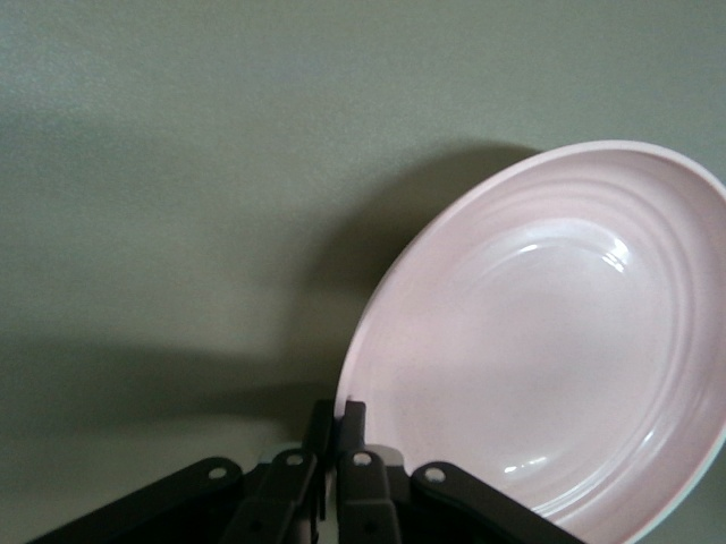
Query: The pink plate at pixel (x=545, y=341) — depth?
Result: Roughly 21.2 centimetres
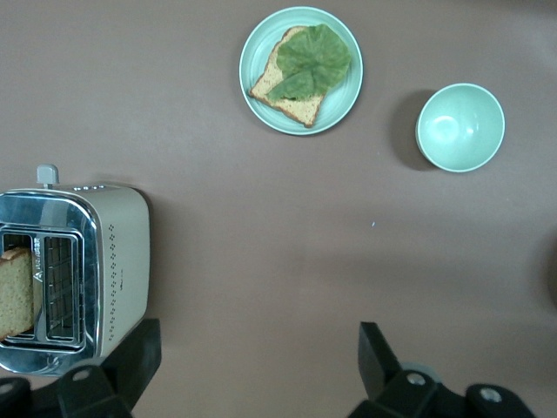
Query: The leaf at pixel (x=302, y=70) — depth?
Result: Roughly 53.2 centimetres
